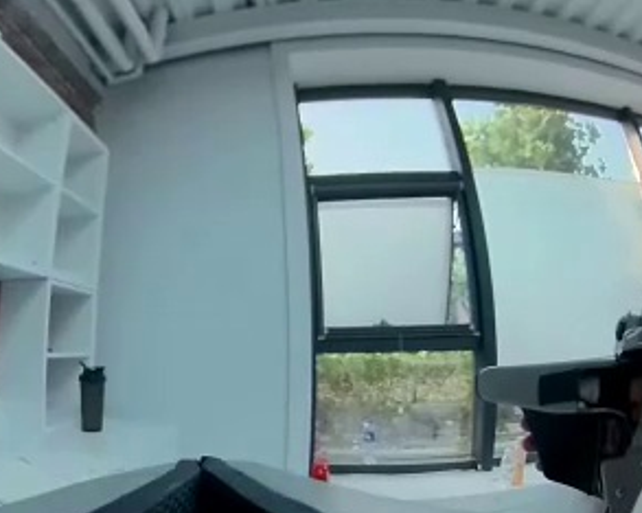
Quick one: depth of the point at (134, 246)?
4.5 ft.

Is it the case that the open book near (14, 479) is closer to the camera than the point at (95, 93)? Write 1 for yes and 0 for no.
1

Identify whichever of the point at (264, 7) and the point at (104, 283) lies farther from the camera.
The point at (264, 7).

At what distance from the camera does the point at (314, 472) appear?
4.2 ft.

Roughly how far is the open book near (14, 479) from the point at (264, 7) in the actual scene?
7.7 ft.

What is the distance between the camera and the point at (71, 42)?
4.1 ft.

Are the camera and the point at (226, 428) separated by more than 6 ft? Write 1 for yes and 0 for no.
0

